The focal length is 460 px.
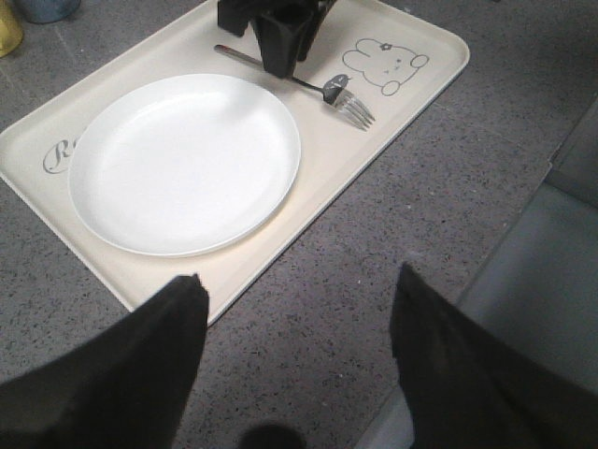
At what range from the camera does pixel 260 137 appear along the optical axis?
0.39 meters

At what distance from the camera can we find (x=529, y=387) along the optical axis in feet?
0.23

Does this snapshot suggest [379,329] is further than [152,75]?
No

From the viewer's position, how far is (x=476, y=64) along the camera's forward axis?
0.44 metres

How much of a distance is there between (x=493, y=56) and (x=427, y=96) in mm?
88

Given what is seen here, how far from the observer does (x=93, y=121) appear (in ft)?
1.28

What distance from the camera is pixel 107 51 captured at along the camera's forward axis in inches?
18.82

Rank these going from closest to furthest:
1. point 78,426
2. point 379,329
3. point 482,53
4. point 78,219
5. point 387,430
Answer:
point 78,426 → point 387,430 → point 379,329 → point 78,219 → point 482,53

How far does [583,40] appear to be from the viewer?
1.465 ft

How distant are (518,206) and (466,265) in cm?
6.8

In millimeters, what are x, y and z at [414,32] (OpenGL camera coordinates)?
(115, 172, -462)

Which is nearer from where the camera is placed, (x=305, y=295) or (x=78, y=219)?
(x=305, y=295)

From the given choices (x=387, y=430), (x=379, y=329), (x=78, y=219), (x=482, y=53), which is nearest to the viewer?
(x=387, y=430)

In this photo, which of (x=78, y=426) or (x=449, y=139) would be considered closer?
(x=78, y=426)

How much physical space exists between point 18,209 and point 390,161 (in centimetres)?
30.3

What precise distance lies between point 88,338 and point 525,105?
39.4cm

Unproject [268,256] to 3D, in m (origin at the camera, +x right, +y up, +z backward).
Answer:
(-0.022, -0.038, -0.329)

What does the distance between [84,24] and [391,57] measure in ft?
1.10

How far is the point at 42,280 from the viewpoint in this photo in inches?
13.17

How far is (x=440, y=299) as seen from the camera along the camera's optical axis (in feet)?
0.33

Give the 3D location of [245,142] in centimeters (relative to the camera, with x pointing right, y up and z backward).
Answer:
(-4.7, 5.2, -39.1)

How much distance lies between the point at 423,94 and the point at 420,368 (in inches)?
13.90

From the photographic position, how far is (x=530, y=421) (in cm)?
6.6
